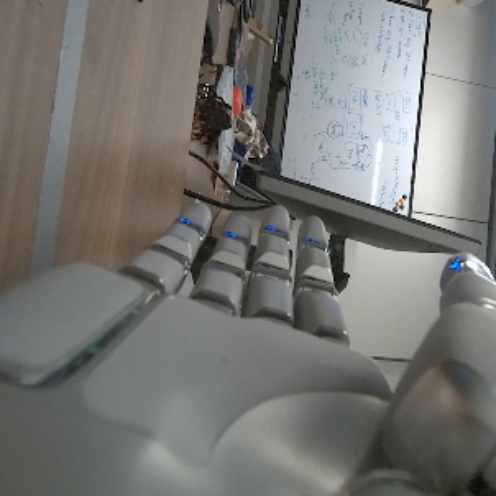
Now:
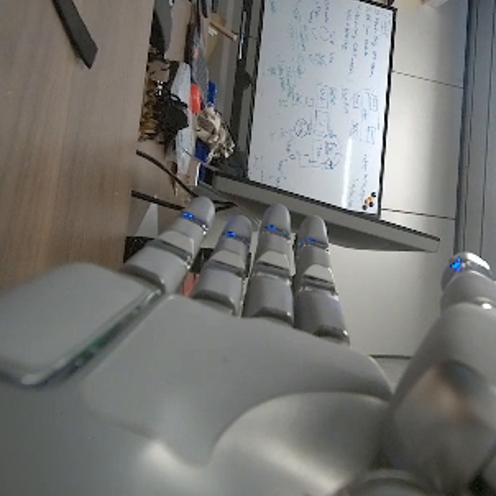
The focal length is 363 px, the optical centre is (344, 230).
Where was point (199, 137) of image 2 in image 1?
[237, 138]
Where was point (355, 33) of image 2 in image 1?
[389, 35]
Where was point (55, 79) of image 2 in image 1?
[127, 80]
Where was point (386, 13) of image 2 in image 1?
[421, 15]
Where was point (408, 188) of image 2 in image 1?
[439, 190]
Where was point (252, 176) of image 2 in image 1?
[287, 177]
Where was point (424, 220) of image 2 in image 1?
[455, 224]
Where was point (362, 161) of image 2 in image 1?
[393, 163]
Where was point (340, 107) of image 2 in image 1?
[373, 109]
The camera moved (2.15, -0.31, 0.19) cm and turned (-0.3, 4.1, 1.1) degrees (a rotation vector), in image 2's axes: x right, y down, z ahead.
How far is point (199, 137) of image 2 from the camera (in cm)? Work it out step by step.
Same point in image 1: (237, 138)
Lens distortion: small, but non-square pixels can throw off triangulation
Depth by eye ≈ 143.5 cm
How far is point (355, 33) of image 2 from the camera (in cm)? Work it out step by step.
Same point in image 1: (389, 35)
Lens distortion: small, but non-square pixels can throw off triangulation
Depth by eye ≈ 211.8 cm
